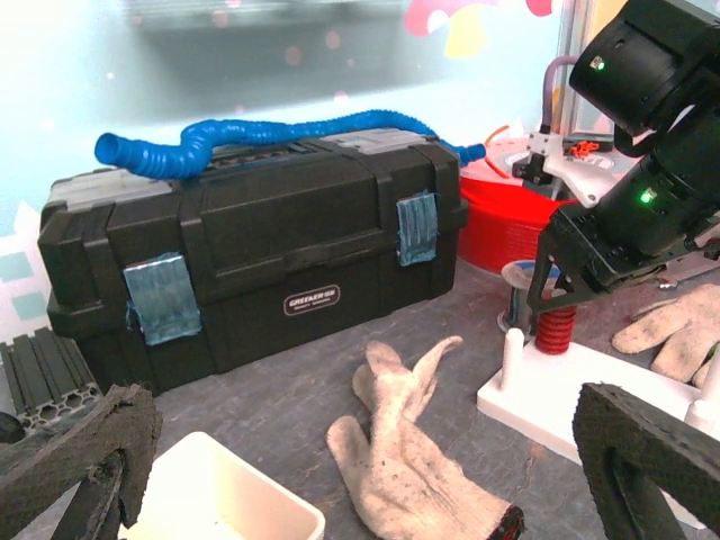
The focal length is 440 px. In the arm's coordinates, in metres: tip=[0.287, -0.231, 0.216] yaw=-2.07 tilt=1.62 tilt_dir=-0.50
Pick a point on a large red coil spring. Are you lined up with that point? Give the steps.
Large red coil spring: at (556, 325)
Where the gripper would land, going straight down: below the image
Error right in the image ≈ 0.152 m
Error up in the image ≈ 0.271 m
Image right, in the arm's axes = (cos(yaw), sin(yaw)) = (cos(-2.07), sin(-2.07)) = (-0.479, -0.878)
Image up, in the arm's axes = (-sin(yaw), cos(yaw)) = (0.878, -0.479)
Move = error right * image right + error up * image up = 0.152 * (-0.479, -0.878) + 0.271 * (0.878, -0.479) = (0.165, -0.263) m
New position = tip + move = (0.287, -0.231) + (0.165, -0.263) = (0.452, -0.494) m
Length of the move = sqrt(0.165^2 + (-0.263)^2) = 0.310 m
Lined up (within 0.02 m)? 0.310 >= 0.02, so no
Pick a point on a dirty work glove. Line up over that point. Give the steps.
Dirty work glove: at (411, 494)
Where the gripper would land, going straight down: below the image
Error right in the image ≈ 0.009 m
Error up in the image ≈ 0.126 m
Image right, in the arm's axes = (cos(yaw), sin(yaw)) = (cos(-2.07), sin(-2.07)) = (-0.479, -0.878)
Image up, in the arm's axes = (-sin(yaw), cos(yaw)) = (0.878, -0.479)
Move = error right * image right + error up * image up = 0.009 * (-0.479, -0.878) + 0.126 * (0.878, -0.479) = (0.106, -0.068) m
New position = tip + move = (0.287, -0.231) + (0.106, -0.068) = (0.393, -0.299) m
Length of the move = sqrt(0.106^2 + (-0.068)^2) = 0.126 m
Lined up before the move (within 0.02 m)? 0.126 >= 0.02, so no
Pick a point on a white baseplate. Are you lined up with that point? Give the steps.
White baseplate: at (538, 399)
Where the gripper would land, going straight down: below the image
Error right in the image ≈ 0.119 m
Error up in the image ≈ 0.215 m
Image right, in the arm's axes = (cos(yaw), sin(yaw)) = (cos(-2.07), sin(-2.07)) = (-0.479, -0.878)
Image up, in the arm's axes = (-sin(yaw), cos(yaw)) = (0.878, -0.479)
Move = error right * image right + error up * image up = 0.119 * (-0.479, -0.878) + 0.215 * (0.878, -0.479) = (0.132, -0.207) m
New position = tip + move = (0.287, -0.231) + (0.132, -0.207) = (0.419, -0.438) m
Length of the move = sqrt(0.132^2 + (-0.207)^2) = 0.246 m
Lined up (within 0.02 m)? 0.246 >= 0.02, so no
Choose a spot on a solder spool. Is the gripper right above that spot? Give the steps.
Solder spool: at (515, 272)
Where the gripper would land, going straight down: below the image
Error right in the image ≈ 0.137 m
Error up in the image ≈ 0.348 m
Image right, in the arm's axes = (cos(yaw), sin(yaw)) = (cos(-2.07), sin(-2.07)) = (-0.479, -0.878)
Image up, in the arm's axes = (-sin(yaw), cos(yaw)) = (0.878, -0.479)
Move = error right * image right + error up * image up = 0.137 * (-0.479, -0.878) + 0.348 * (0.878, -0.479) = (0.240, -0.287) m
New position = tip + move = (0.287, -0.231) + (0.240, -0.287) = (0.527, -0.518) m
Length of the move = sqrt(0.240^2 + (-0.287)^2) = 0.374 m
Lined up (within 0.02 m)? 0.374 >= 0.02, so no
